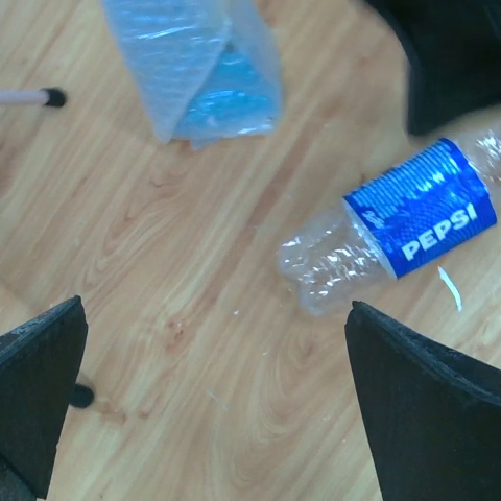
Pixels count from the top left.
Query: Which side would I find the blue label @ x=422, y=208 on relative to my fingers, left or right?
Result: Should be right.
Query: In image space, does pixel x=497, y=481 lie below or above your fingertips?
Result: In the shot, pixel x=497, y=481 is below the fingertips.
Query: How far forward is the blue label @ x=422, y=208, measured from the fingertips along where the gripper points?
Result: I'd say 126 mm.
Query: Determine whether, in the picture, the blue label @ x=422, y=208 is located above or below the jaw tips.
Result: In the picture, the blue label @ x=422, y=208 is above the jaw tips.
